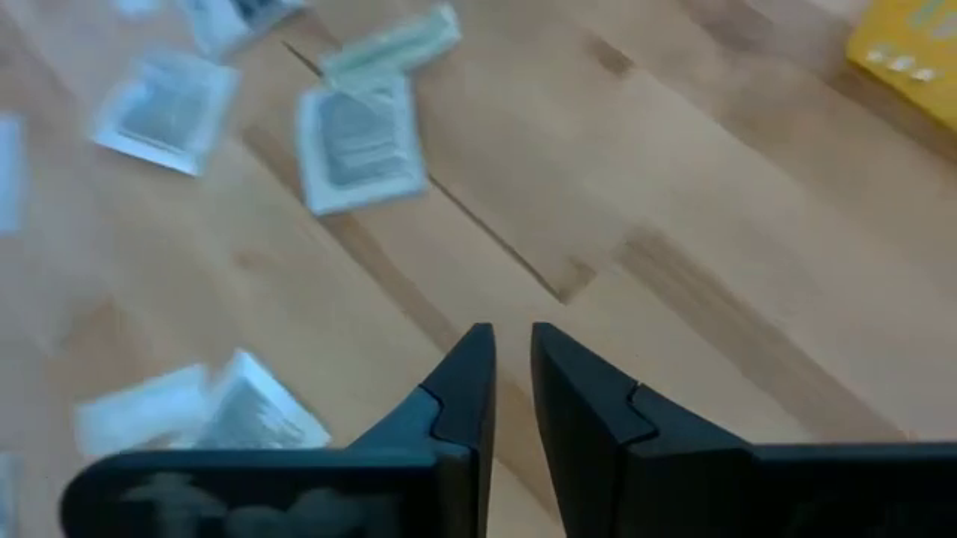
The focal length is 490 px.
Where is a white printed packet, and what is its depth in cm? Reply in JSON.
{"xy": [160, 118], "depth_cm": 22.1}
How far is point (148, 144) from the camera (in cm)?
21.9
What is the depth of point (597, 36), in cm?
19.1
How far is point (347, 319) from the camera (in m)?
0.190
